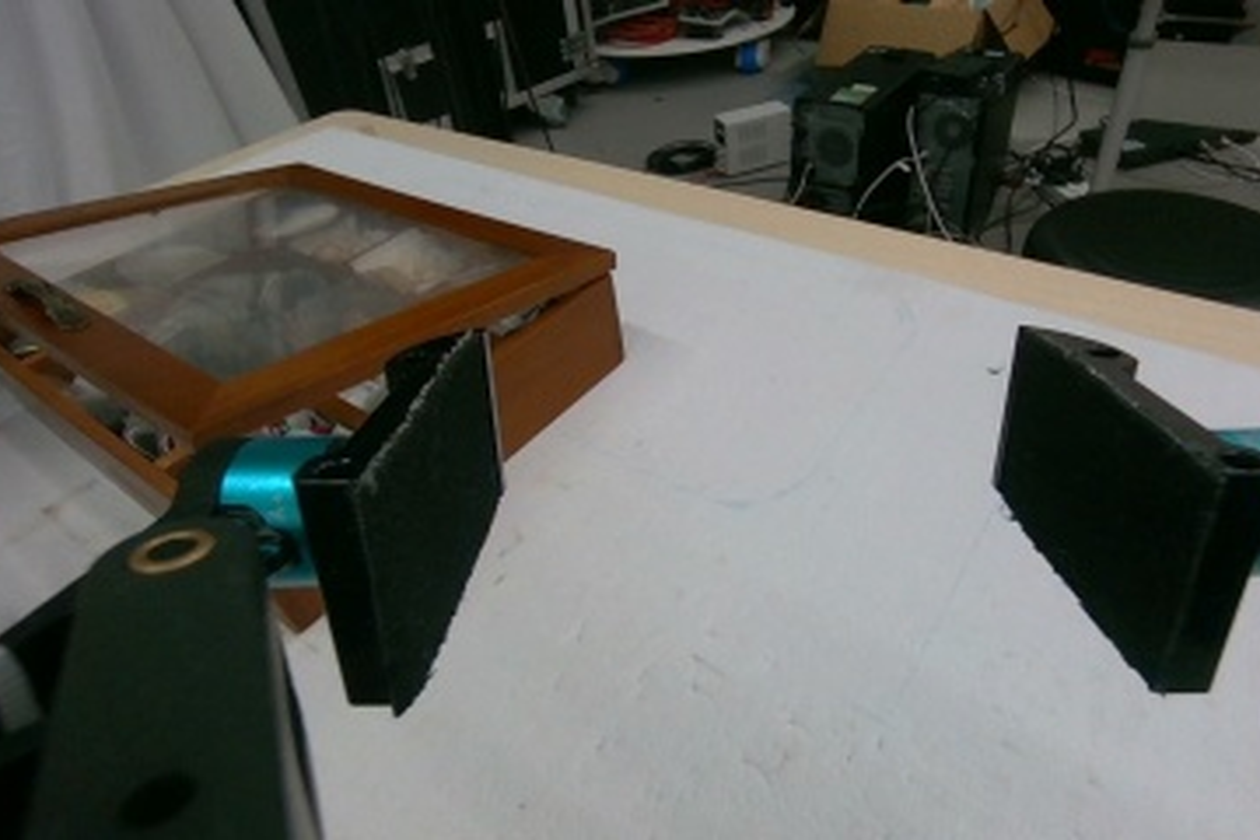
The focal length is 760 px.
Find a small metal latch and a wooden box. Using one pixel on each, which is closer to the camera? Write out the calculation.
Small metal latch: pixel (36, 292), depth ≈ 31.8 cm
Wooden box: pixel (201, 306), depth ≈ 35.2 cm
Compare the depths: 31.8 < 35.2
Answer: small metal latch
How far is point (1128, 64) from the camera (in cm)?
145.5
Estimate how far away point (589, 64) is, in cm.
264.5
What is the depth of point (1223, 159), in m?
1.973
